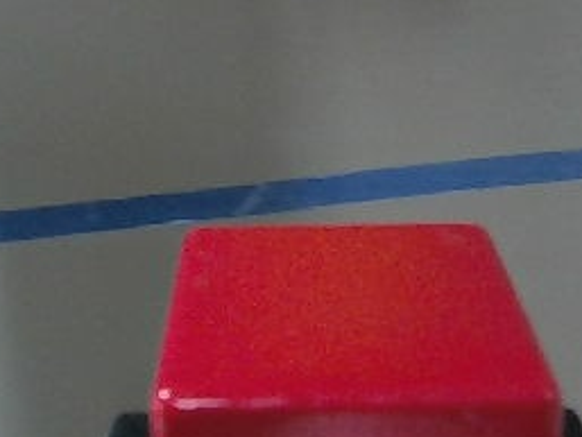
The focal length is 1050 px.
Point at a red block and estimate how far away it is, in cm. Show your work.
Position in the image: (356, 399)
Endpoints: (152, 427), (558, 427)
Size in pixels = 558 - 152 = 406 px
Actual size ≈ 5.4 cm
Distance = focal length × actual size / size in pixels = 1050 × 5.4 / 406 = 14.0 cm
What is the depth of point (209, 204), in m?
0.319
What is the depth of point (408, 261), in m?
0.174
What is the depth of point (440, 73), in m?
0.320
